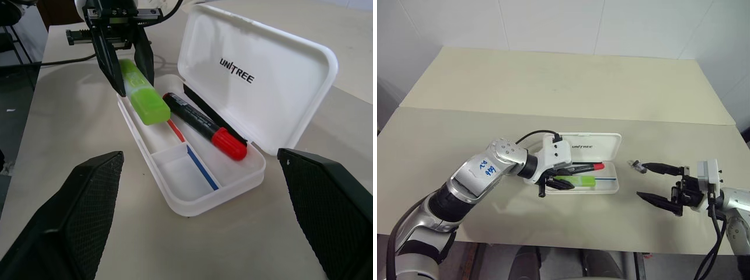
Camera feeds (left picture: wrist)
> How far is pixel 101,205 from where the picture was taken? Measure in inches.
3.0 inches
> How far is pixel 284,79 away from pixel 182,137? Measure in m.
0.099 metres
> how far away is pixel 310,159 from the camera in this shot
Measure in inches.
3.2 inches
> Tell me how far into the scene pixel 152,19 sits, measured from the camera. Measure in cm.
24.2 centimetres
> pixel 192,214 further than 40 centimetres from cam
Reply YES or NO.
NO
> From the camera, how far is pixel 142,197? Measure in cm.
18.3 centimetres
